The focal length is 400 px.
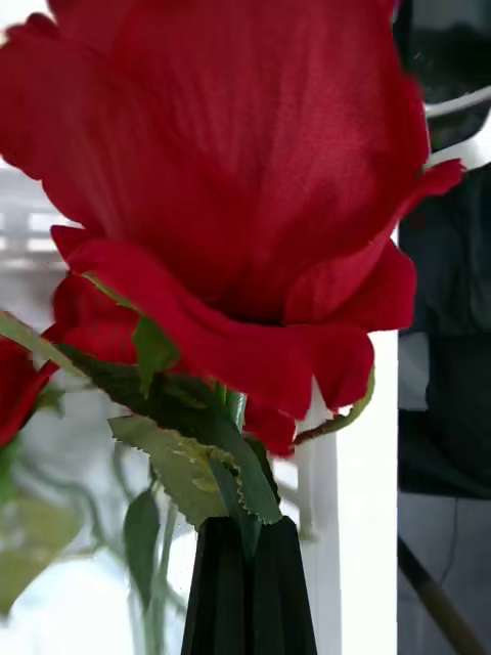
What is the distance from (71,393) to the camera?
232 millimetres

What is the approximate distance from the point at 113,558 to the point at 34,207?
0.213m

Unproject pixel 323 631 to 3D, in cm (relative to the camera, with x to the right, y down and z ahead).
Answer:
(4.8, 17.6, 23.1)

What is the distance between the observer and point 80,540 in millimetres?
236

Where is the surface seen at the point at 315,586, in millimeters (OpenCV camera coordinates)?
(43, 148, 229)

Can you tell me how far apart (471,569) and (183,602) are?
153.3cm

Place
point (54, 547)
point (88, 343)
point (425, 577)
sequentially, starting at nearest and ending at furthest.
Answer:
point (88, 343) → point (54, 547) → point (425, 577)

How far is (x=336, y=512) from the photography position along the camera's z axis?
21.4cm

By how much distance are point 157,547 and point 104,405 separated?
9.7cm

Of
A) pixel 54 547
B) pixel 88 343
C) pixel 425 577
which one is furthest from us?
pixel 425 577

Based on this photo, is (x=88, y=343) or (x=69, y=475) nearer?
(x=88, y=343)

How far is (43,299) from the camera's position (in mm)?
224

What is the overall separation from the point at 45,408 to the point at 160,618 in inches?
6.14

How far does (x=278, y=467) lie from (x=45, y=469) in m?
0.135

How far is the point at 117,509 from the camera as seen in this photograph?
245 millimetres

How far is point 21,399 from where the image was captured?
218 mm

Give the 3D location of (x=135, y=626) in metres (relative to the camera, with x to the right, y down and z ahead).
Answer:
(-0.067, 0.190, 0.253)

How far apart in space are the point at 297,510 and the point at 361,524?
3.8 centimetres

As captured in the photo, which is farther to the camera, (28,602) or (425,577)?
(425,577)

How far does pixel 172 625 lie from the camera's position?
0.852 ft

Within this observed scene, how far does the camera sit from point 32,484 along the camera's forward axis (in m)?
0.224

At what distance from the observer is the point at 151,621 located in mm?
255
